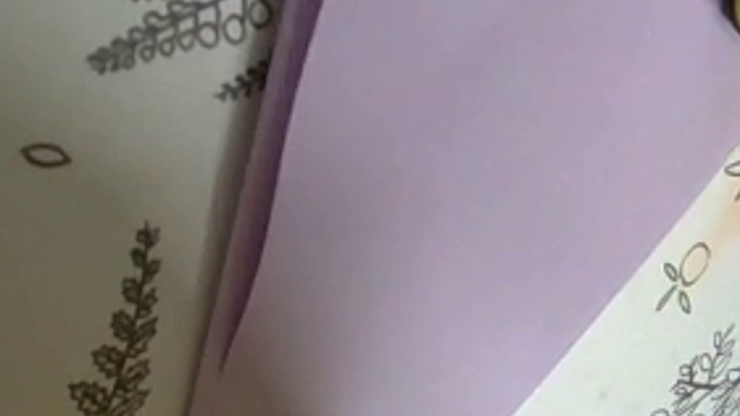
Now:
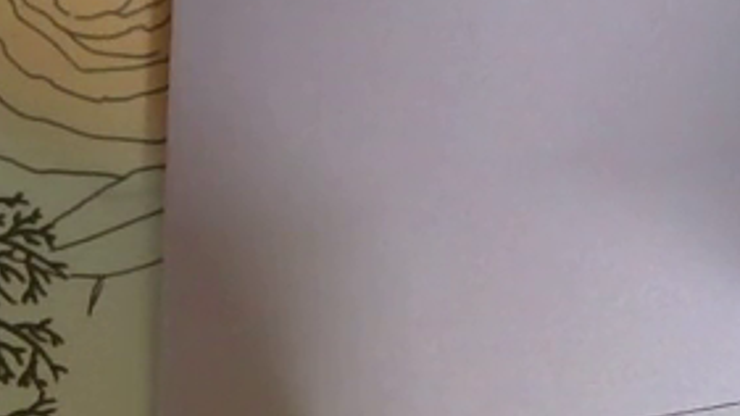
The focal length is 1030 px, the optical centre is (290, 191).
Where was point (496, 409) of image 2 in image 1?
out of view
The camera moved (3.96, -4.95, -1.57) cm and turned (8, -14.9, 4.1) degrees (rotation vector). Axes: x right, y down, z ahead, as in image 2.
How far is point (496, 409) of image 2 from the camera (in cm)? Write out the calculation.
In image 1: out of view, so can't triangulate
Depth by eye: about 10.1 cm
